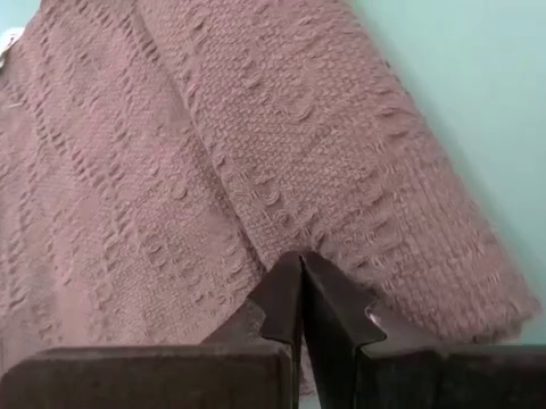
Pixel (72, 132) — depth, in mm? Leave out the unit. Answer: 174
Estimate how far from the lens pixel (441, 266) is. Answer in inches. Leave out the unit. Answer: 4.0
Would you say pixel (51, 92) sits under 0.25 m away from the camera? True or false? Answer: true
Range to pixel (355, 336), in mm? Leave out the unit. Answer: 61
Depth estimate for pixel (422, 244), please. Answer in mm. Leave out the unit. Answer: 105
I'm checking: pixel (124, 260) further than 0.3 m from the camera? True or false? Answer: false
